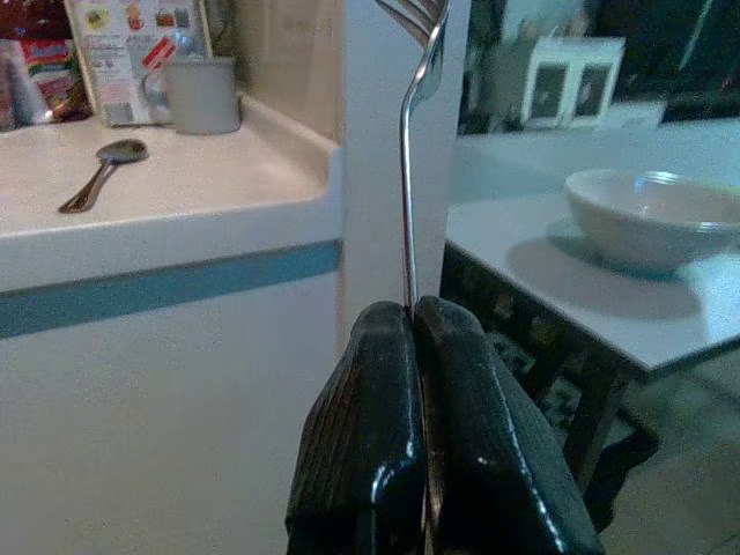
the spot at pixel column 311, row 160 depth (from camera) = 14.2 inches
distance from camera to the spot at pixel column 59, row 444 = 13.9 inches
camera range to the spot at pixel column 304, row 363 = 16.4 inches
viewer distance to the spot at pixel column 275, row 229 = 13.1 inches
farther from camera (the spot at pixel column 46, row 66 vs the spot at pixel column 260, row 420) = the spot at pixel column 46, row 66
